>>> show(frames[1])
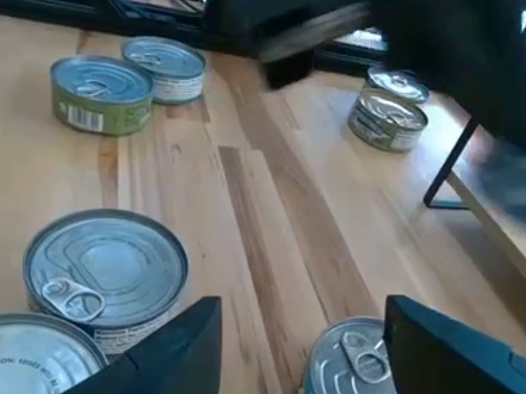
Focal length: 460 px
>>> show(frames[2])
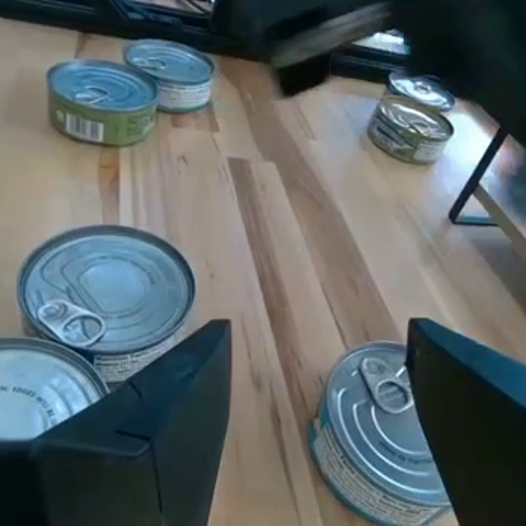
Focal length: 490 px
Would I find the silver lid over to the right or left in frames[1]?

Left.

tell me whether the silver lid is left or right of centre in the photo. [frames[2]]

Left.

